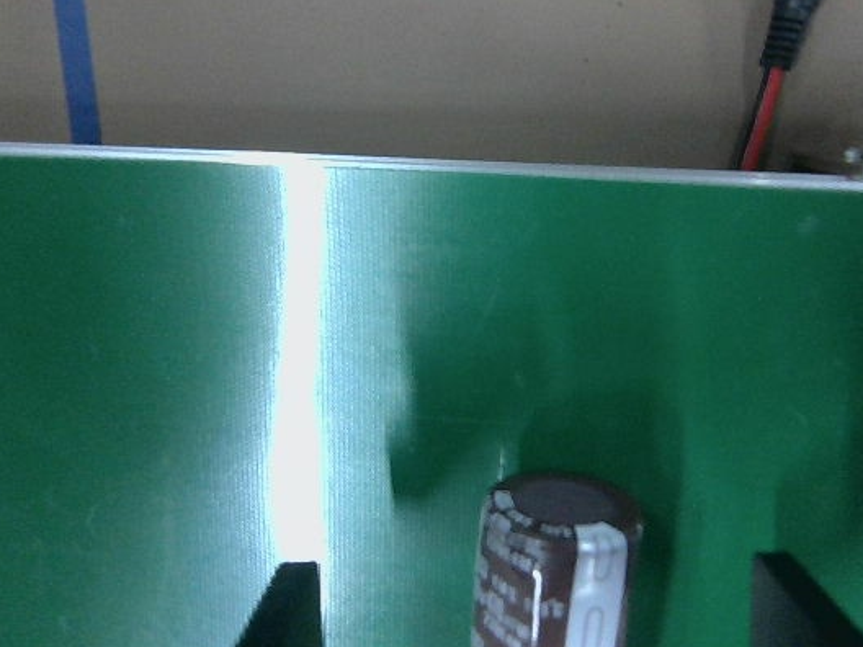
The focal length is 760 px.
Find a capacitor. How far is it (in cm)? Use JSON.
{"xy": [559, 533], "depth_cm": 13.1}
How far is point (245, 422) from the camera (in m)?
0.163
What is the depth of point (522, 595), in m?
0.133
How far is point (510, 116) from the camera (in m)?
0.209
